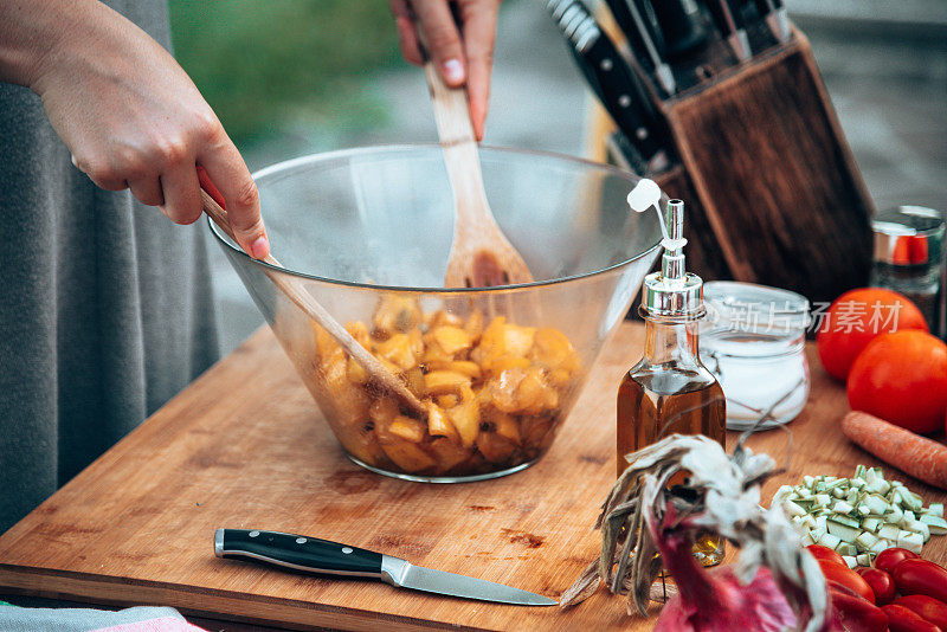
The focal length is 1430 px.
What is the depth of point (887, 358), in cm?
92.9
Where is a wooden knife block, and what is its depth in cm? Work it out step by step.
Pixel: (767, 176)
Endpoints: (715, 75), (829, 300)
Apparent size = sqrt((829 - 715)^2 + (300 - 75)^2) = 252 px
Real size ≈ 20.4 cm
Distance from the camera = focal length * real size / apparent size = 1430 * 20.4 / 252 = 115.8 cm
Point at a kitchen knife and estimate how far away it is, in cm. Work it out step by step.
Pixel: (361, 565)
Endpoints: (214, 536), (555, 603)
Apparent size = sqrt((555 - 214)^2 + (603 - 536)^2) = 348 px
Real size ≈ 19.2 cm
Distance from the camera = focal length * real size / apparent size = 1430 * 19.2 / 348 = 78.9 cm
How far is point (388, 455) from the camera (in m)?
0.87
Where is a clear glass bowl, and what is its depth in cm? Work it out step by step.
Pixel: (433, 326)
Endpoints: (245, 283), (625, 311)
Apparent size = sqrt((625 - 245)^2 + (311 - 283)^2) = 381 px
Real size ≈ 23.4 cm
Distance from the camera = focal length * real size / apparent size = 1430 * 23.4 / 381 = 87.8 cm
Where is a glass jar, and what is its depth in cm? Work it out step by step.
Pixel: (757, 352)
Endpoints: (741, 283), (773, 426)
Apparent size = sqrt((773 - 741)^2 + (426 - 283)^2) = 147 px
Real size ≈ 9.6 cm
Distance from the camera = focal length * real size / apparent size = 1430 * 9.6 / 147 = 93.4 cm
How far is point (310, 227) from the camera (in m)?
0.98
